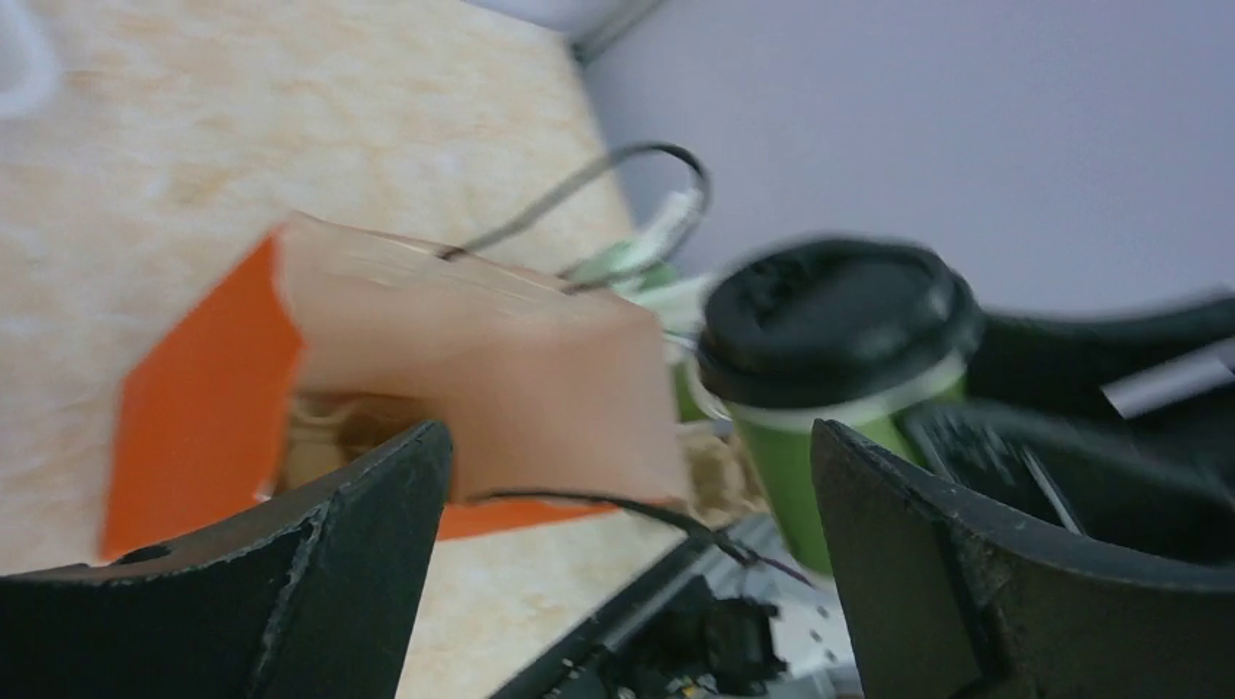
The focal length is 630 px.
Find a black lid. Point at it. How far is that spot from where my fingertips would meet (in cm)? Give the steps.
Where the fingertips would meet: pixel (627, 431), depth: about 14.9 cm
Black lid: pixel (842, 313), depth: about 18.9 cm
Ahead = object depth - fingertip depth = 18.9 - 14.9 = 4.0 cm
Right of the fingertips: about 6.5 cm
Down from the fingertips: about -3.0 cm
Straight-line distance = sqrt(ahead^2 + right^2 + down^2) = sqrt(4.0^2 + 6.5^2 + (-3.0)^2) = 8.2 cm
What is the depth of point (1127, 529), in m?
0.178
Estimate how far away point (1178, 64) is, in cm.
58.5
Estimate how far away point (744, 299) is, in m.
0.210
